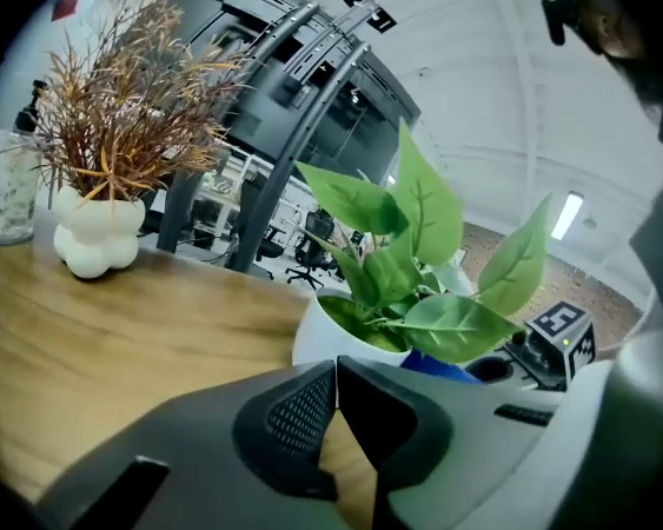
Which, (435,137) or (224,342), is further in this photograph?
(435,137)

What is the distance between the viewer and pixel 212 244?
1752mm

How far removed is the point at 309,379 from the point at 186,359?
113 millimetres

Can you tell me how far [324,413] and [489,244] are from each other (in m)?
3.844

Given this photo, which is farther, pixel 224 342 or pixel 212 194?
pixel 212 194

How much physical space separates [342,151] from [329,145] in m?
0.054

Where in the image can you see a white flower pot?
[331, 329]

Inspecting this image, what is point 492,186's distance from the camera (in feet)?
6.953

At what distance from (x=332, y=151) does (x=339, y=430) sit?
0.683 metres

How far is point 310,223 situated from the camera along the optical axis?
219.2 centimetres

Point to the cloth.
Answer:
(433, 366)

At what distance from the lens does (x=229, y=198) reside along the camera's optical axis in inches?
66.74

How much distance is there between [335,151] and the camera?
1.821 feet

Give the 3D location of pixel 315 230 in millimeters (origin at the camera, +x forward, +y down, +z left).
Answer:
(2183, -432, 204)

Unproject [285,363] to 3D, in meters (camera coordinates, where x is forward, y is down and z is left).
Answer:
(0.165, 0.101, 0.048)

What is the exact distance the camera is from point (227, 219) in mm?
1888

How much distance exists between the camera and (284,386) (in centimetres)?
6.5

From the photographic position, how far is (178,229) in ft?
1.131

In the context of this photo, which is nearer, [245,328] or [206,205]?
[245,328]
